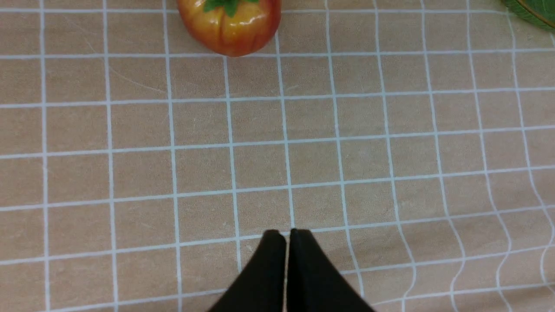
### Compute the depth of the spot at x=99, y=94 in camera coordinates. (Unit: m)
0.319

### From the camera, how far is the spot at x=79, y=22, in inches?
12.7

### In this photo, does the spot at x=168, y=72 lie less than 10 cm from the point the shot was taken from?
no

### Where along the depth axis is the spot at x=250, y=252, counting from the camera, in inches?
12.9

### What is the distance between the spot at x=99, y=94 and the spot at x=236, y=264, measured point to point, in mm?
178

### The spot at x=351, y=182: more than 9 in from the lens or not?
yes

